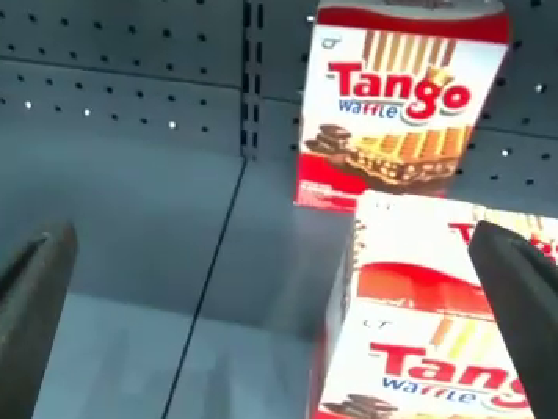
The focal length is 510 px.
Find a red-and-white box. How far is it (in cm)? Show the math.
Location: (408, 49)
Opposite edges: (303, 92), (480, 112)
Size in the image = √((480 - 303)² + (112 - 92)²) = 178 px
Actual size ≈ 9.9 cm
Depth = focal length × actual size / size in the image = 510 × 9.9 / 178 = 28.4 cm
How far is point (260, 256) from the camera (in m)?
0.33
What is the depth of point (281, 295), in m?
0.32
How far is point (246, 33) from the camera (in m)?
0.33
